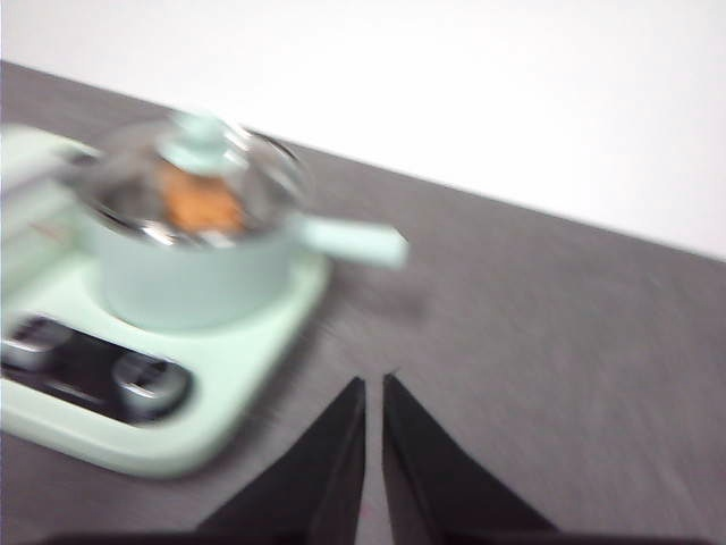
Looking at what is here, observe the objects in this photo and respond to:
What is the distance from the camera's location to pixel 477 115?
721 millimetres

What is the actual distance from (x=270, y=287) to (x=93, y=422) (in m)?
0.143

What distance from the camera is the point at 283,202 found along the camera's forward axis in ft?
1.367

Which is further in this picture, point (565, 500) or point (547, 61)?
point (547, 61)

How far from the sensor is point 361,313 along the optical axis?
1.663 feet

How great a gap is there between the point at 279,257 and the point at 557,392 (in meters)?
0.284

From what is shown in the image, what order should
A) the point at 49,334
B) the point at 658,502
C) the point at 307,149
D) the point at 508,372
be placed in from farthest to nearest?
1. the point at 307,149
2. the point at 508,372
3. the point at 658,502
4. the point at 49,334

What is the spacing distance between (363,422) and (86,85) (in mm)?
920

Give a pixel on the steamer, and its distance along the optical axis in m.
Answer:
(186,267), 0.330 m

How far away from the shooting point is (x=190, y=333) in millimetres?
368

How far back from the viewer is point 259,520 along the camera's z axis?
0.069 m

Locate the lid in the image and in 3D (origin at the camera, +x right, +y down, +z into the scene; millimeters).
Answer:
[200, 153], at (-118, -80, 352)

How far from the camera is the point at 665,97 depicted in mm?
649

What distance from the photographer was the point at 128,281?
0.341m

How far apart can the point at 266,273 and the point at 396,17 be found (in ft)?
1.556

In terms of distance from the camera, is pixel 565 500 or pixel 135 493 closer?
pixel 135 493

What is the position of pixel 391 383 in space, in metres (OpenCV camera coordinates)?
(0.005, 0.026, 0.119)

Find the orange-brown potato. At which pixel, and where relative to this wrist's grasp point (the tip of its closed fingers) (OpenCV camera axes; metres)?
(202, 199), offset (-0.123, -0.081, 0.246)

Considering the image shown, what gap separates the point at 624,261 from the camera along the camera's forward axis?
68.1cm

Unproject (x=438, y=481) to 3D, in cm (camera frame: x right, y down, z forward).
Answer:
(1.0, 3.2, 7.7)
